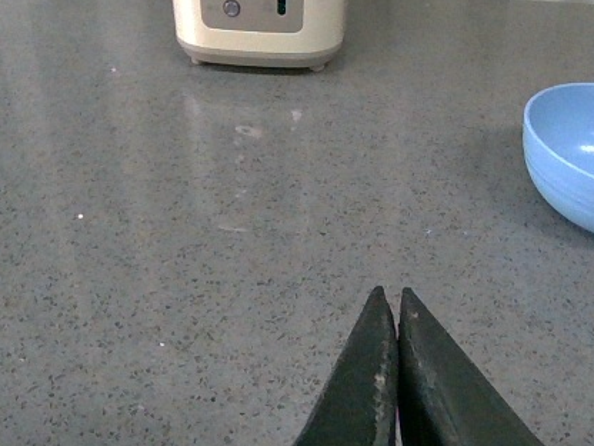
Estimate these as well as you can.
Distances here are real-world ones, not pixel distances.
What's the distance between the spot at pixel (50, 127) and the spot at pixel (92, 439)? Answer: 27.2 cm
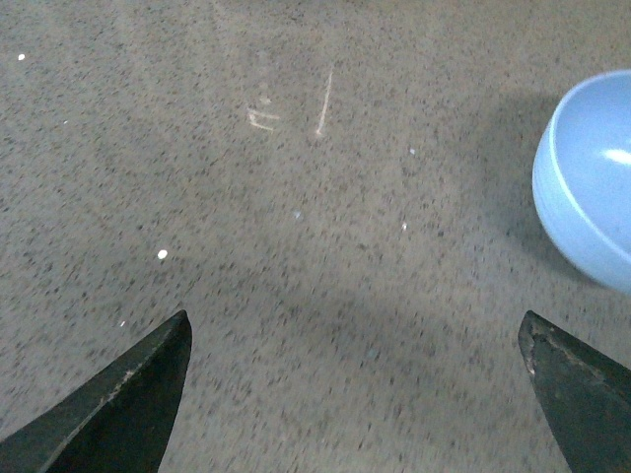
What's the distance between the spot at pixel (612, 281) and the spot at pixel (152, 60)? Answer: 31.7 cm
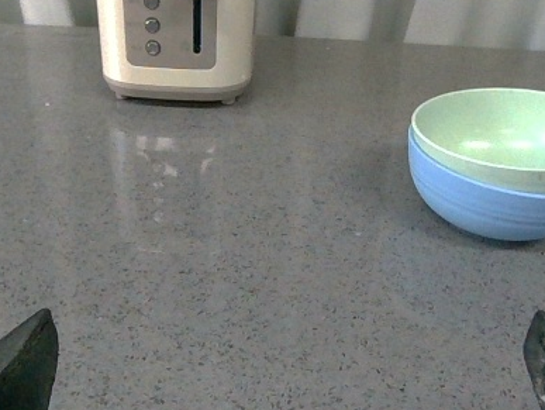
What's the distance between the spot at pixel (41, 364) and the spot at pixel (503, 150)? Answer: 42.1 cm
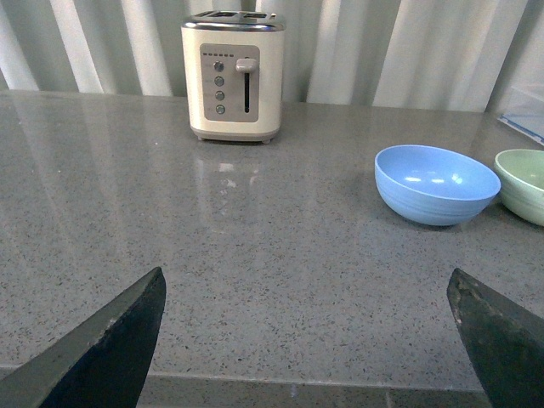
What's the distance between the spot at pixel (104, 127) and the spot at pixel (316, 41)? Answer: 46.4 cm
